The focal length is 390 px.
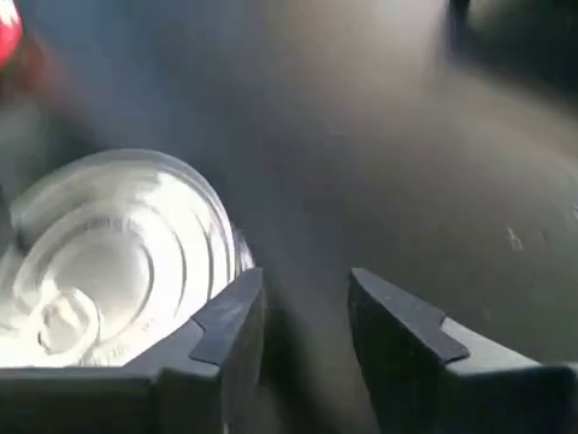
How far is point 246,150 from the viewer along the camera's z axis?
0.533 ft

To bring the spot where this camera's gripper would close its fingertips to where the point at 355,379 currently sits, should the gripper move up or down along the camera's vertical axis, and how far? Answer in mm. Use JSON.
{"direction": "down", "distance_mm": 29}

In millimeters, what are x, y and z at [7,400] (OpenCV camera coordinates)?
(-25, 17, 34)

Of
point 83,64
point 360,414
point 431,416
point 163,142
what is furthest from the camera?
point 83,64

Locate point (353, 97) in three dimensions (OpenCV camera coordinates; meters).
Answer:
(0.027, -0.050, 0.164)

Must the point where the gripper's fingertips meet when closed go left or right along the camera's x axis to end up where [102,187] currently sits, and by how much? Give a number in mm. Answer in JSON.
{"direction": "left", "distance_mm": 69}

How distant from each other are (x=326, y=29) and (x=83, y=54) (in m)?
0.138

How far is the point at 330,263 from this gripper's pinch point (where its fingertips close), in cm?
2.6

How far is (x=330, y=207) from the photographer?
14.3 centimetres

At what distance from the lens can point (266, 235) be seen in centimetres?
14.3

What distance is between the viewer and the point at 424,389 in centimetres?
6.4

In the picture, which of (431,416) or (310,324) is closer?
(431,416)

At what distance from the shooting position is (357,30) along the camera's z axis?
7.16 inches

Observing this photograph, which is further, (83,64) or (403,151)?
(83,64)

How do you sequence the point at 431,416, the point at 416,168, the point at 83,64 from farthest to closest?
the point at 83,64 > the point at 416,168 > the point at 431,416

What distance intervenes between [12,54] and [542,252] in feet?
0.956

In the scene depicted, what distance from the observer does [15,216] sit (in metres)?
0.127

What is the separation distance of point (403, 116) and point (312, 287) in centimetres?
7.7

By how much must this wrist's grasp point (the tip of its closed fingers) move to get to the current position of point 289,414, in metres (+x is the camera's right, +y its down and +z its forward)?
(-0.005, 0.039, 0.006)

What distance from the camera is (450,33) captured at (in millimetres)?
170

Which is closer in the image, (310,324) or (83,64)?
(310,324)

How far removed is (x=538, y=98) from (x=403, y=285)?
0.291ft

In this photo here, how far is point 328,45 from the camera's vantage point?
18.1 centimetres

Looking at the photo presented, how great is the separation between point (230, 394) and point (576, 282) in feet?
0.356

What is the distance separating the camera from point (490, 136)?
0.144 m

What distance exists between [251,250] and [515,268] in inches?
3.36

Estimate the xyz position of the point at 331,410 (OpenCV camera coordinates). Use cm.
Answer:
(1.2, 5.6, 11.3)
